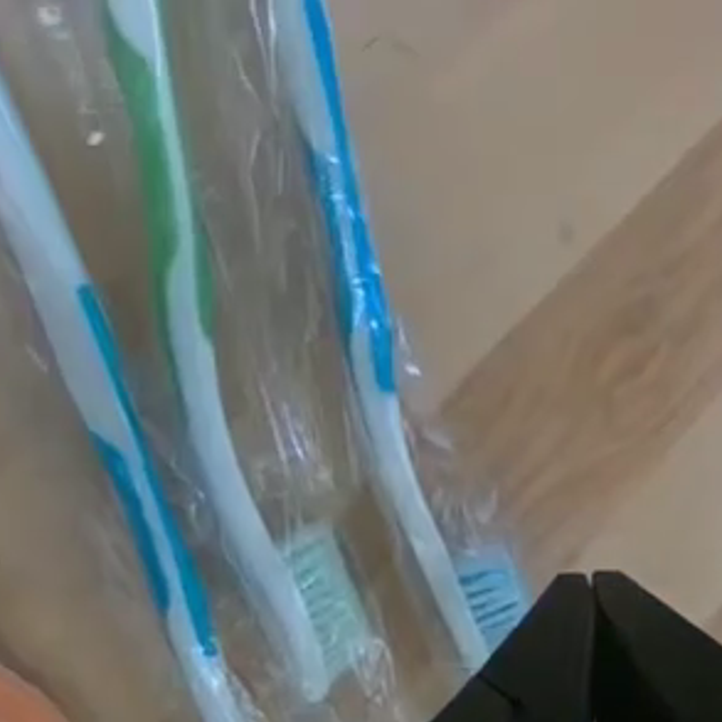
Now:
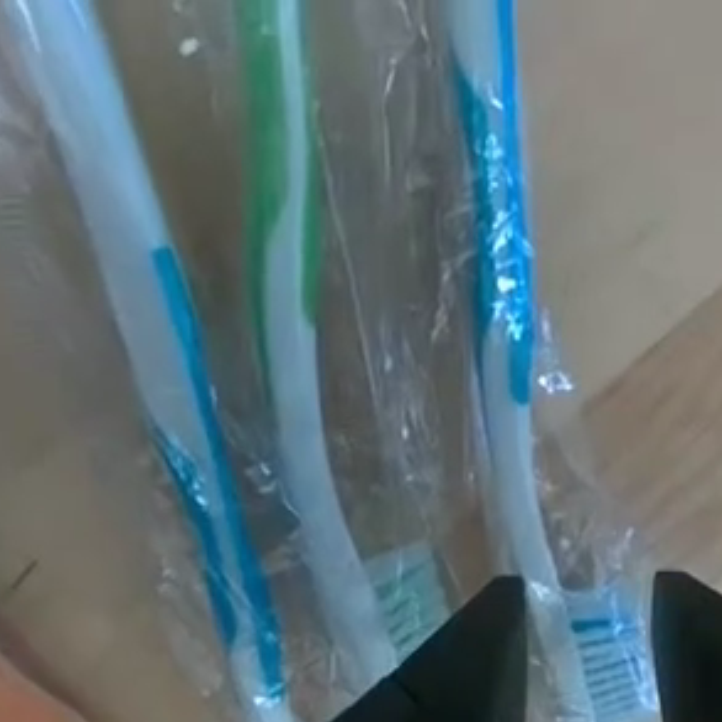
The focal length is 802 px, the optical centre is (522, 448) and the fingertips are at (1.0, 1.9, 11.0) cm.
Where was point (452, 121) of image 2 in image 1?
[303, 177]
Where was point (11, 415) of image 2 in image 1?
out of view
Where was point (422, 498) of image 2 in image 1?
[314, 476]
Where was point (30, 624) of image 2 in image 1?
out of view
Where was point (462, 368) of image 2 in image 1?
[335, 367]
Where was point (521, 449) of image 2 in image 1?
[394, 431]
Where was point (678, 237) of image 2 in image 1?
[504, 254]
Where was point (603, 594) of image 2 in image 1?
[481, 551]
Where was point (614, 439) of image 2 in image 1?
[477, 423]
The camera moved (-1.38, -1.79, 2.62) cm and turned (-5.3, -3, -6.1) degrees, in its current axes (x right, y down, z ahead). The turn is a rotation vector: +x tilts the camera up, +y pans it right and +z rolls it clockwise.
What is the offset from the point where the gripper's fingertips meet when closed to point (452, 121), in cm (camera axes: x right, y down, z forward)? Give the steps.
Same point in image 1: (303, 177)
Lens distortion: small
With the camera's turn undone = (303, 177) rotated by (5.3, 3, 6.1) degrees = (375, 75)
Shift in x = 375 - 452 = -77 px
Pixels from centre = 375 - 522 = -147 px
Depth = (focal length * move right - pixels from centre * move ahead) / shift = (802 * (-1.38) - (-147) * 2.62) / (-77) = (-1106.76 - (-385.14)) / (-77) = -721.62 / (-77) = 9.4 cm
Right of the camera = (x - centre x) * depth / focal length = (452 - 522) * 9.4 / 802 = -0.8 cm
Down from the camera = (y - centre y) * depth / focal length = (121 - 448) * 9.4 / 802 = -3.8 cm
Offset = (right, down, depth) - fingertips = (-0.8, -3.8, 9.4) - (1.0, 1.9, 11.0) = (-1.8, -5.7, -1.6) cm
Would closing now pinch that exact spot? no
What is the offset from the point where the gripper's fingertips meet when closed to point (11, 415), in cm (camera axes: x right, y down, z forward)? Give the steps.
Same point in image 1: out of view, so can't triangulate
Depth ≈ 9.1 cm
Right of the camera = (x - centre x) * depth / focal length = (11 - 522) * 9.1 / 802 = -5.8 cm
Down from the camera = (y - centre y) * depth / focal length = (415 - 448) * 9.1 / 802 = -0.4 cm
Offset = (right, down, depth) - fingertips = (-5.8, -0.4, 9.1) - (1.0, 1.9, 11.0) = (-6.8, -2.3, -1.9) cm
Would closing now pinch that exact spot? no
